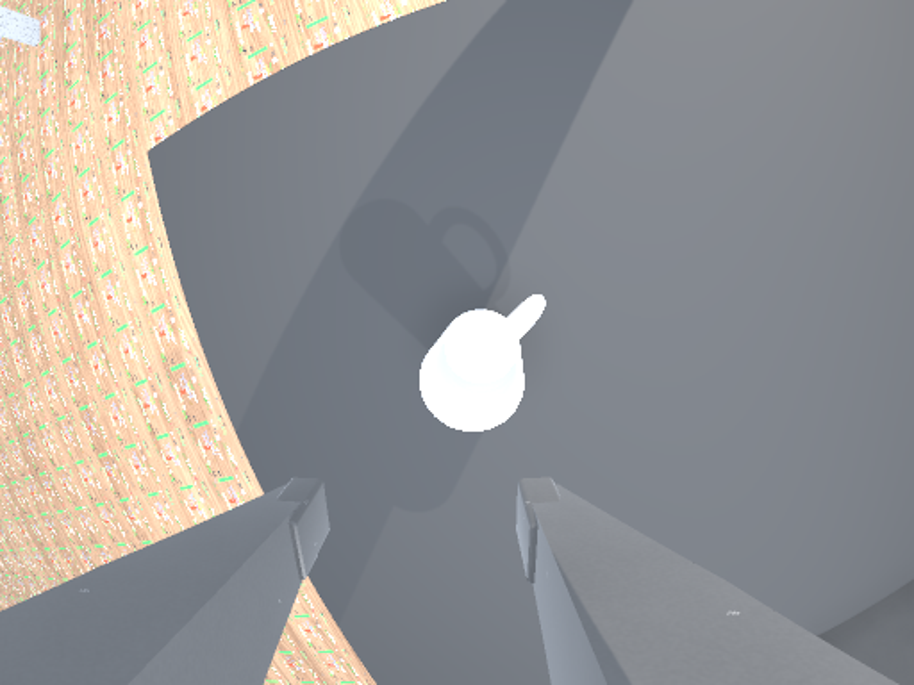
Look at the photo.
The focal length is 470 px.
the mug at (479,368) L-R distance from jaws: 0.03 m right
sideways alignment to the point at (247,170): 0.20 m left
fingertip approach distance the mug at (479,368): 0.31 m
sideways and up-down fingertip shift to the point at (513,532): 0.06 m right; 0.20 m down
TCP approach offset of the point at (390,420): 0.32 m
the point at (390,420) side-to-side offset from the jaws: 0.06 m left
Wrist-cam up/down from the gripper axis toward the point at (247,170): Up
